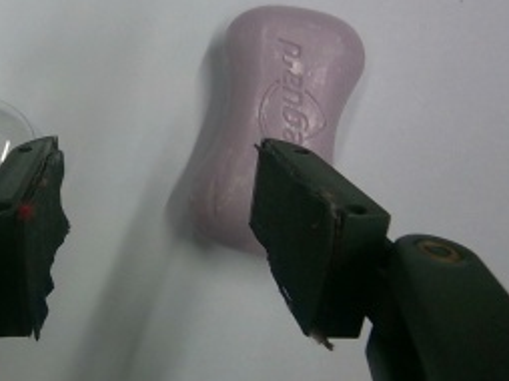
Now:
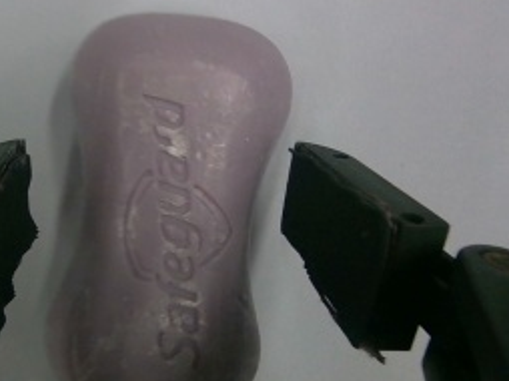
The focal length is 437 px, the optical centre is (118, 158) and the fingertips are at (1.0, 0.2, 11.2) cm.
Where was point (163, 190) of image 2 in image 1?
[285, 92]
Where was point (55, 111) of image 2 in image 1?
[203, 66]
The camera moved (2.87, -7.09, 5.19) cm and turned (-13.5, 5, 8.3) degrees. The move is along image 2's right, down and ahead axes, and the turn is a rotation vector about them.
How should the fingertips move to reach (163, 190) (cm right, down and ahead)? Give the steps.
Match in image 1: (285, 92)
Lens distortion: small
With the camera's turn undone = (285, 92) rotated by (13.5, -5, -8.3) degrees = (234, -38)
Parallax in y = -38 - 190 = -228 px
Pixels from centre = -38 - 158 = -196 px
Depth = (focal length * move down - pixels from centre * move ahead) / parallax = (437 * (-7.09) - (-196) * 5.19) / (-228) = (-3098.33 - (-1017.24)) / (-228) = -2081.09 / (-228) = 9.1 cm
Right of the camera = (x - centre x) * depth / focal length = (163 - 118) * 9.1 / 437 = 0.9 cm
Down from the camera = (y - centre y) * depth / focal length = (190 - 158) * 9.1 / 437 = 0.7 cm
Offset = (right, down, depth) - fingertips = (0.9, 0.7, 9.1) - (1.0, 0.2, 11.2) = (-0.1, 0.5, -2.1) cm
Between the fingers? yes
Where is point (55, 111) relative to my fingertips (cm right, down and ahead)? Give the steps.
Match in image 1: (203, 66)
Lens distortion: small
With the camera's turn undone = (203, 66) rotated by (13.5, -5, -8.3) degrees = (147, -57)
Parallax in y = -57 - 111 = -168 px
Pixels from centre = -57 - 158 = -215 px
Depth = (focal length * move down - pixels from centre * move ahead) / parallax = (437 * (-7.09) - (-215) * 5.19) / (-168) = (-3098.33 - (-1115.85)) / (-168) = -1982.48 / (-168) = 11.8 cm
Right of the camera = (x - centre x) * depth / focal length = (55 - 118) * 11.8 / 437 = -1.7 cm
Down from the camera = (y - centre y) * depth / focal length = (111 - 158) * 11.8 / 437 = -1.3 cm
Offset = (right, down, depth) - fingertips = (-1.7, -1.3, 11.8) - (1.0, 0.2, 11.2) = (-2.7, -1.5, 0.6) cm
Between the fingers? maybe
